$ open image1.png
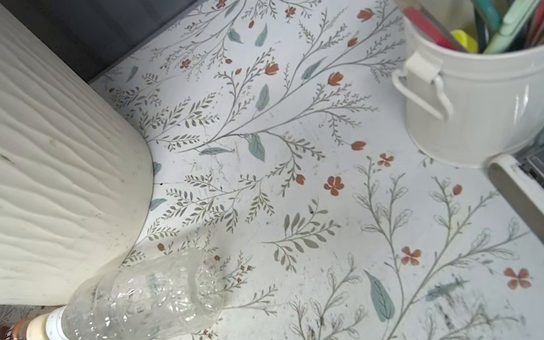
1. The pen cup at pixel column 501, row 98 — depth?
About 18.3 centimeters.
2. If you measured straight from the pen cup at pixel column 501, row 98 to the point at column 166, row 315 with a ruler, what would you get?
About 24.5 centimeters.
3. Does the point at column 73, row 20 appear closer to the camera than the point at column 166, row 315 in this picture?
No.
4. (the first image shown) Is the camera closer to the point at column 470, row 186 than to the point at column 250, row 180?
Yes.
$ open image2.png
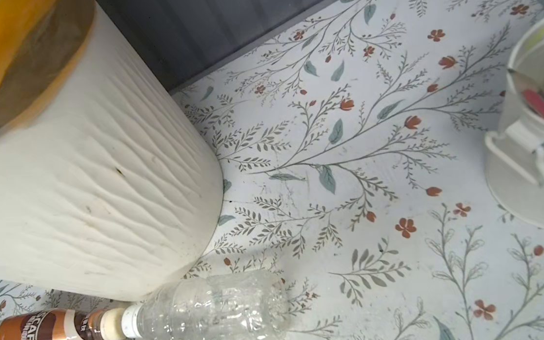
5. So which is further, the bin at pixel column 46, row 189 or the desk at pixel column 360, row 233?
The desk.
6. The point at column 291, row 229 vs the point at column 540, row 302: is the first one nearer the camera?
No.
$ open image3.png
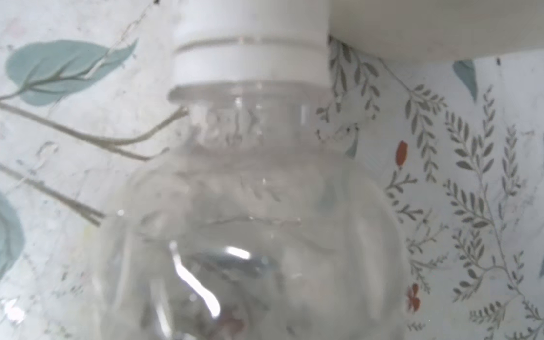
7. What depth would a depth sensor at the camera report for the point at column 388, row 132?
About 13.8 centimeters.
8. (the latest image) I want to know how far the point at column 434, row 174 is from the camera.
About 15.1 centimeters.
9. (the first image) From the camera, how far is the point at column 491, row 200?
About 23.9 centimeters.
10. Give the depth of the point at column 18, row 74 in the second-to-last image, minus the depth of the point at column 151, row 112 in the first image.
-23.4 centimeters.
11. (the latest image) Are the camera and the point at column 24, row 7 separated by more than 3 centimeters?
Yes.
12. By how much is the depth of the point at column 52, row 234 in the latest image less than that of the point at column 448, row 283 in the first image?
13.8 centimeters.
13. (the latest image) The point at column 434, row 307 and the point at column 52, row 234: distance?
About 16.5 centimeters.
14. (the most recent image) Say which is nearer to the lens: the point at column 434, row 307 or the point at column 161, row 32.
The point at column 161, row 32.
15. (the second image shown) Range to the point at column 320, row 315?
About 28.6 centimeters.
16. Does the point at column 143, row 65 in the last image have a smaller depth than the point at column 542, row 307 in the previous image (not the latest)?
Yes.
